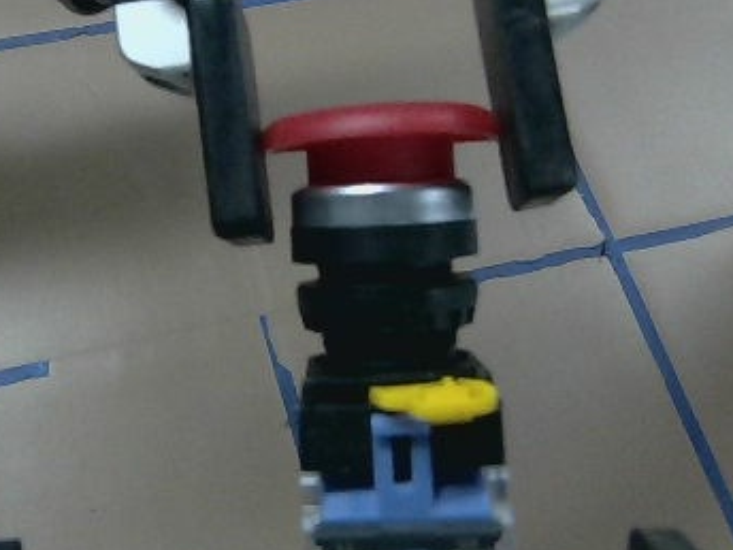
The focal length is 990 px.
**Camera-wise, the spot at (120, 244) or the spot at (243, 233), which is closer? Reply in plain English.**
Going with the spot at (243, 233).

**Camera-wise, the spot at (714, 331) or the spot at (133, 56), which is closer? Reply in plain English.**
Going with the spot at (133, 56).

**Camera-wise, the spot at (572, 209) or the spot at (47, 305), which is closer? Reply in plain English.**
Going with the spot at (47, 305).

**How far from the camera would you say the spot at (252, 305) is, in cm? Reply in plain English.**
The depth is 61.7 centimeters.

